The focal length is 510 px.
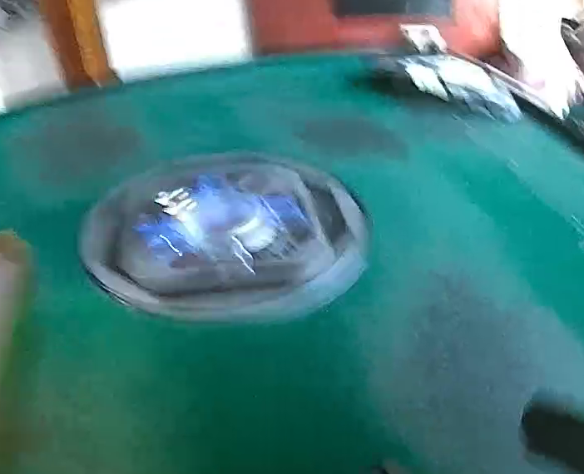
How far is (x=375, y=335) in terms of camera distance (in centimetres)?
26.0

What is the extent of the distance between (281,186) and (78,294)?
0.171 metres

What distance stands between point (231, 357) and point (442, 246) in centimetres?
16.0

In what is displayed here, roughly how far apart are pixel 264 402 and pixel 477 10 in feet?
6.778

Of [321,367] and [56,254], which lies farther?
[56,254]

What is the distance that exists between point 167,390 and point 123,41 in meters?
1.537

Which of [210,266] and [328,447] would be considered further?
[210,266]

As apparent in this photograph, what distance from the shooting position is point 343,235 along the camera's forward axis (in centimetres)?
33.2

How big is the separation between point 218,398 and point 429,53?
0.614m

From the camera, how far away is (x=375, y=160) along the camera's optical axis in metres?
0.422

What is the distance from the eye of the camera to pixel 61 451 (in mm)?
196

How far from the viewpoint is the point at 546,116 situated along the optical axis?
0.522 metres

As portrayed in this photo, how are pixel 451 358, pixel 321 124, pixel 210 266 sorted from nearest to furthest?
pixel 451 358 < pixel 210 266 < pixel 321 124

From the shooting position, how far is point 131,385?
23.1 cm

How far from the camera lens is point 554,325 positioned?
26.5cm

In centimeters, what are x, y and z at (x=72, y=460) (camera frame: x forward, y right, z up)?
(19.3, -9.3, -9.7)

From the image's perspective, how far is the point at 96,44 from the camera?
1.437 metres

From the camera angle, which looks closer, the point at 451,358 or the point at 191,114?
the point at 451,358

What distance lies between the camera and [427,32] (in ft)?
6.032

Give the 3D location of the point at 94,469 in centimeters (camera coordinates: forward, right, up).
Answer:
(19.0, -8.2, -9.9)

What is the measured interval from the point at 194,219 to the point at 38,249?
11.3 centimetres

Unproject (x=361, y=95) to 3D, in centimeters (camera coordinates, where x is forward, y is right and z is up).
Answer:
(55.6, 8.3, 15.8)

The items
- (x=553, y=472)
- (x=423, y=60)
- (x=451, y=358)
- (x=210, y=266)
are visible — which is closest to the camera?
(x=553, y=472)
